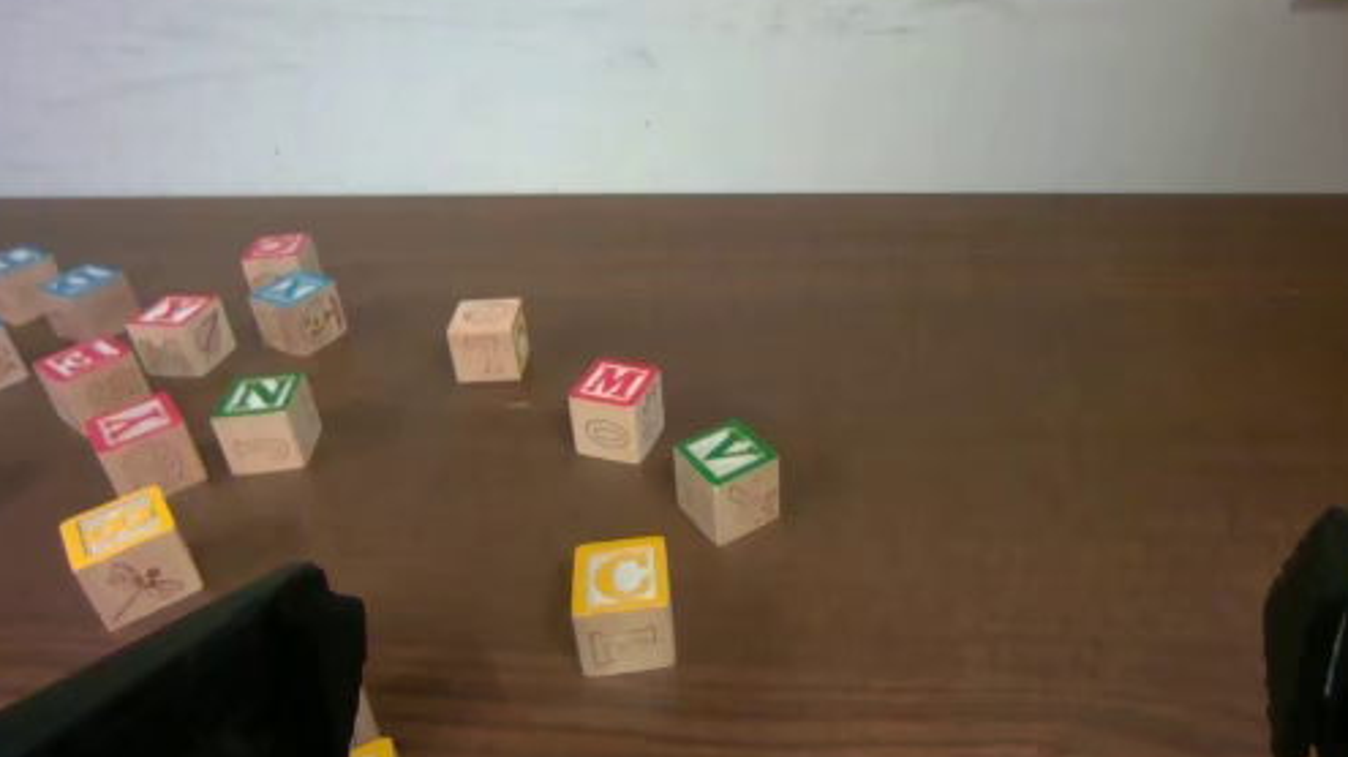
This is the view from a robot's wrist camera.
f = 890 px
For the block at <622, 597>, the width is 3cm.
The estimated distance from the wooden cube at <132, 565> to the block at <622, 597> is 17cm.
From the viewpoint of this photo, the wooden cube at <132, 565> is 30cm away.
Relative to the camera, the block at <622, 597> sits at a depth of 28cm.
